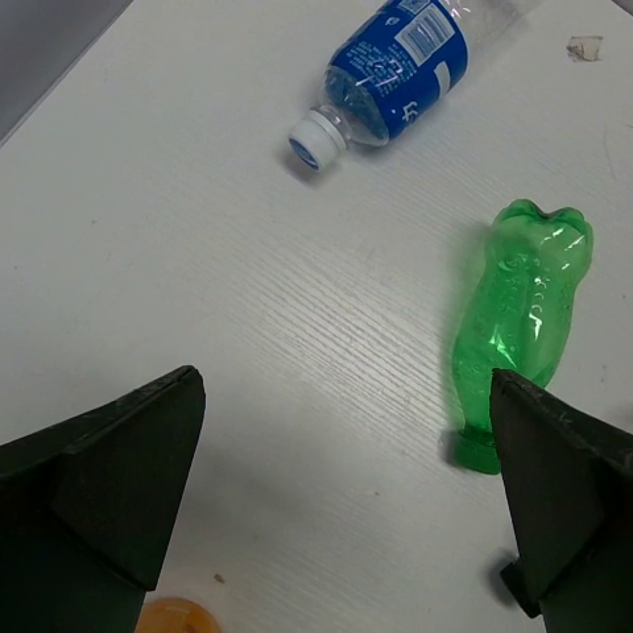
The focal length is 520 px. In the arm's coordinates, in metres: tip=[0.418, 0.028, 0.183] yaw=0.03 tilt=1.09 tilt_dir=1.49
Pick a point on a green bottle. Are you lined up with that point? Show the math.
Green bottle: at (538, 253)
Where the gripper would land if lowered vertically: (299, 401)
Error right in the image: about 0.125 m
Error up in the image: about 0.079 m
Image right, in the arm's axes = (cos(yaw), sin(yaw)) = (cos(0.03), sin(0.03)) = (1.000, 0.030)
Image up, in the arm's axes = (-sin(yaw), cos(yaw)) = (-0.030, 1.000)
Move = error right * image right + error up * image up = 0.125 * (1.000, 0.030) + 0.079 * (-0.030, 1.000) = (0.123, 0.083) m
Target = tip + move = (0.418, 0.028) + (0.123, 0.083) = (0.541, 0.111) m
Length of the move = sqrt(0.123^2 + 0.083^2) = 0.148 m
Lined up (within 0.02 m)? 0.148 >= 0.02, so no
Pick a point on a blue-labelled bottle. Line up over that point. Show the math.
Blue-labelled bottle: at (413, 52)
Where the gripper would land if lowered vertically: (299, 401)
Error right in the image: about 0.053 m
Error up in the image: about 0.193 m
Image right, in the arm's axes = (cos(yaw), sin(yaw)) = (cos(0.03), sin(0.03)) = (1.000, 0.030)
Image up, in the arm's axes = (-sin(yaw), cos(yaw)) = (-0.030, 1.000)
Move = error right * image right + error up * image up = 0.053 * (1.000, 0.030) + 0.193 * (-0.030, 1.000) = (0.047, 0.195) m
Target = tip + move = (0.418, 0.028) + (0.047, 0.195) = (0.465, 0.223) m
Length of the move = sqrt(0.047^2 + 0.195^2) = 0.201 m
Lined up before the move (within 0.02 m)? 0.201 >= 0.02, so no
